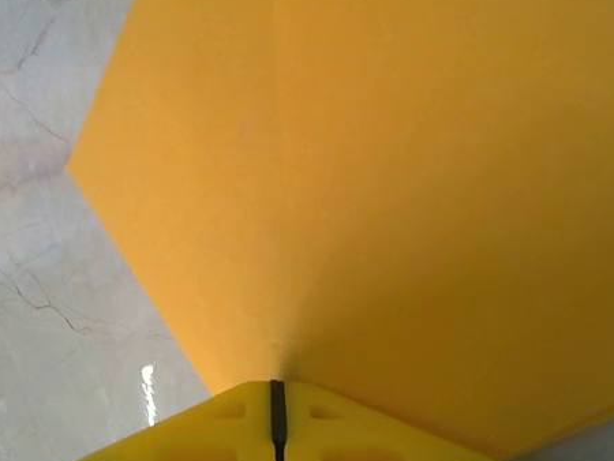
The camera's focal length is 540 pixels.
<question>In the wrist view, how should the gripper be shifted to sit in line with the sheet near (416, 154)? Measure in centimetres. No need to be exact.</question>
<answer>Right: 2 cm, then up: 5 cm.</answer>
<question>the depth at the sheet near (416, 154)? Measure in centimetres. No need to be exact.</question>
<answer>7 cm.</answer>
